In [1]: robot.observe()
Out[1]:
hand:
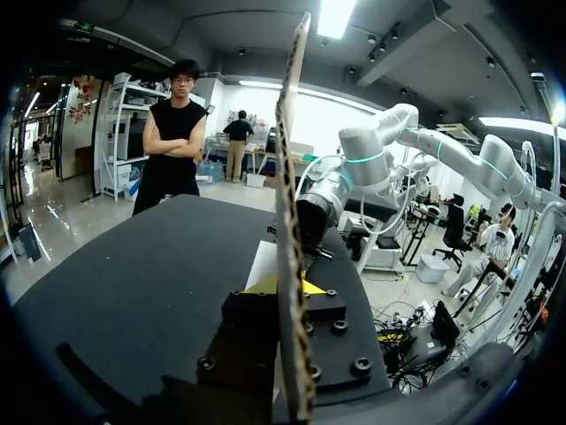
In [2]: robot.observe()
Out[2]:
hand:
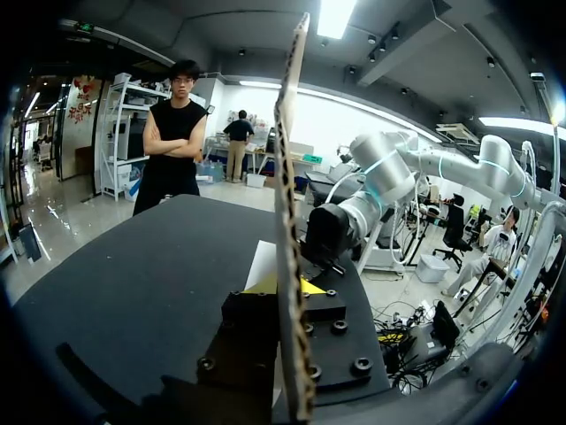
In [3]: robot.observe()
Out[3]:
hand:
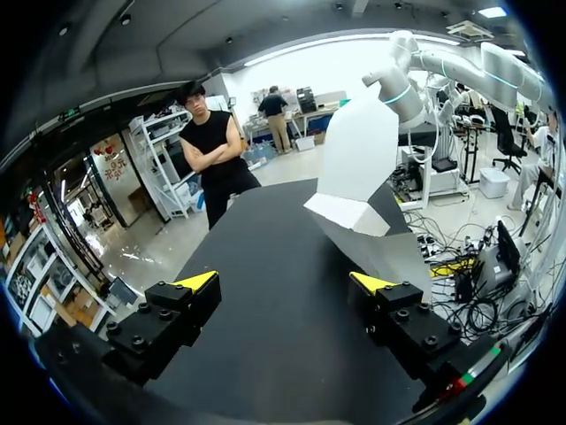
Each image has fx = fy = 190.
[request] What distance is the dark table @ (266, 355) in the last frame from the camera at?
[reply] approx. 0.26 metres
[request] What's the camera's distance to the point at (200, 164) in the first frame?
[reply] approx. 3.61 metres
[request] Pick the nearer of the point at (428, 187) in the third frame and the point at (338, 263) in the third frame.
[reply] the point at (338, 263) in the third frame
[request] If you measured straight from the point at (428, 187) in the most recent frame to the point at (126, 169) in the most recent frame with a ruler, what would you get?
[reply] approx. 4.46 metres
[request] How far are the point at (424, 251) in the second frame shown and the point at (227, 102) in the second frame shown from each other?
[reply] approx. 5.70 metres
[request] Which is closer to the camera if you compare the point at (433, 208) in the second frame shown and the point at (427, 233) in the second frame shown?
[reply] the point at (433, 208) in the second frame shown
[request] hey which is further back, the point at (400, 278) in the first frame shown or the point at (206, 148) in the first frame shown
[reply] the point at (206, 148) in the first frame shown
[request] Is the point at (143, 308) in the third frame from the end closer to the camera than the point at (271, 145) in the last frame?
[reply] yes
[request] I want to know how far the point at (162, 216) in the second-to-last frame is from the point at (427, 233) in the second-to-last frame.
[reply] approx. 4.96 metres
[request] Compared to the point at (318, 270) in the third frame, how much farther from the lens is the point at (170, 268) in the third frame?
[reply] approx. 1.45 metres
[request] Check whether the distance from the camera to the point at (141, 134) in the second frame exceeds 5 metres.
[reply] no
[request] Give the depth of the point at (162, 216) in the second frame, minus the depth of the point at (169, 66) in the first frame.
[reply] -2.26 metres
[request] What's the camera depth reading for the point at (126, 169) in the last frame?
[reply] approx. 2.52 metres
